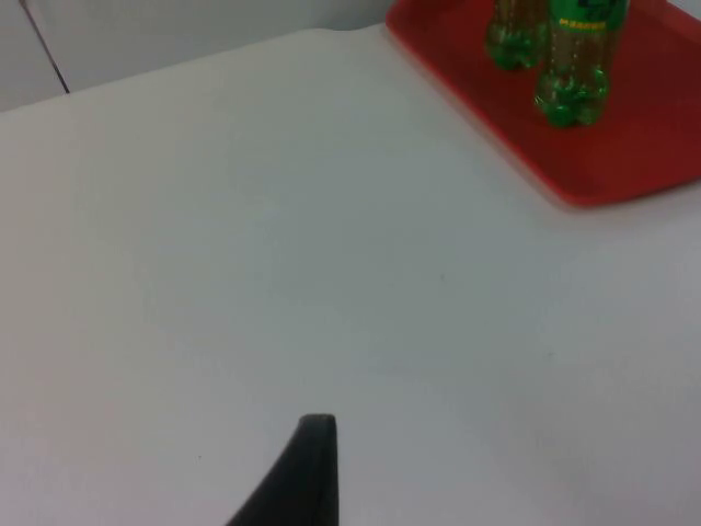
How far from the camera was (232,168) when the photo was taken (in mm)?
605

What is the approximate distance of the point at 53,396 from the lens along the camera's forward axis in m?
0.464

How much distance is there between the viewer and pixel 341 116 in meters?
0.638

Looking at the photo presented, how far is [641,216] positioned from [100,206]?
44.6 centimetres

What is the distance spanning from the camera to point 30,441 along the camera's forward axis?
44.3cm

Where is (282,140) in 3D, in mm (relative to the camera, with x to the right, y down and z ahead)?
(-68, -124, 624)

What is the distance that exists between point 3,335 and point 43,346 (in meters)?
0.035

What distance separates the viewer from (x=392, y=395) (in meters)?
0.441

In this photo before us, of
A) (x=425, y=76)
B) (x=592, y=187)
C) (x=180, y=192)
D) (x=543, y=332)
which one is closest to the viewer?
(x=543, y=332)

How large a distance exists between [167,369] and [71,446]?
7.6cm

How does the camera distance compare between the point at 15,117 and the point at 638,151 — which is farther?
the point at 15,117

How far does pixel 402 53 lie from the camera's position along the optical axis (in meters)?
0.697

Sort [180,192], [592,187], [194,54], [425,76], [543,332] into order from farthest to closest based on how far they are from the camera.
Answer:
1. [194,54]
2. [425,76]
3. [180,192]
4. [592,187]
5. [543,332]

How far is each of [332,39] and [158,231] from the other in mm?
306

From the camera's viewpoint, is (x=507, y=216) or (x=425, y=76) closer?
(x=507, y=216)

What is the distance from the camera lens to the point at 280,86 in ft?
2.230

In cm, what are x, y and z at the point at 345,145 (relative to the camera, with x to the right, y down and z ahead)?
(-0.8, -11.8, 61.0)

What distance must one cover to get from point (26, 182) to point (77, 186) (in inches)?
2.04

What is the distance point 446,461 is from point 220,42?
1.701ft

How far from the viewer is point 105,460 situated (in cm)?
42.9

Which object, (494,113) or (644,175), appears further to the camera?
(494,113)

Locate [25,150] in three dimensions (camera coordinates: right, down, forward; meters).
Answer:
(-0.315, -0.119, 0.649)

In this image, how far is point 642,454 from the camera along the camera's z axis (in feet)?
1.314
